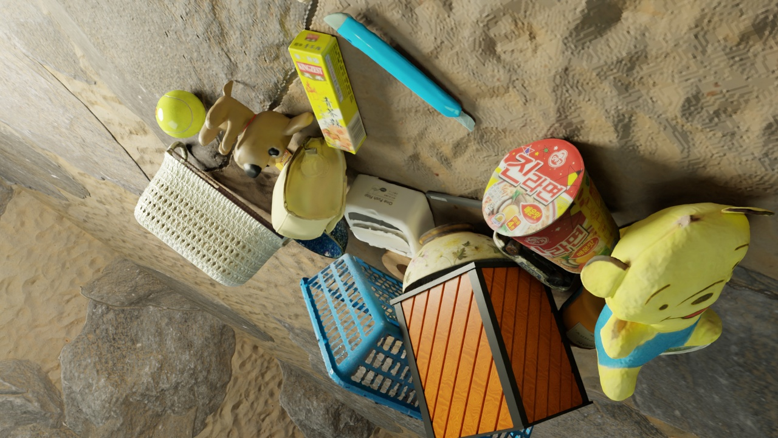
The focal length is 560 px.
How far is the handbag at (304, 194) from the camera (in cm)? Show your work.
Edge pixels: (309, 137), (309, 240)
True size ≈ 13.2 cm
Size in the image = 240 - 137 = 103 px
Depth = focal length × true size / size in the image = 560 × 13.2 / 103 = 71.8 cm
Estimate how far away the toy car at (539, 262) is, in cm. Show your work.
Edge pixels: (493, 240), (576, 286)
True size ≈ 10.8 cm
Size in the image = √((576 - 493)² + (286 - 240)²) = 95 px
Depth = focal length × true size / size in the image = 560 × 10.8 / 95 = 63.7 cm
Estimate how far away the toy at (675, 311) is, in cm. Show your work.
Edge pixels: (595, 329), (772, 214)
True size ≈ 19.2 cm
Size in the image = √((772 - 595)² + (329 - 214)²) = 211 px
Depth = focal length × true size / size in the image = 560 × 19.2 / 211 = 51.0 cm
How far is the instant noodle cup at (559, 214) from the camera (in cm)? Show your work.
Edge pixels: (515, 148), (579, 273)
True size ≈ 13.1 cm
Size in the image = √((579 - 515)² + (273 - 148)²) = 140 px
Depth = focal length × true size / size in the image = 560 × 13.1 / 140 = 52.4 cm
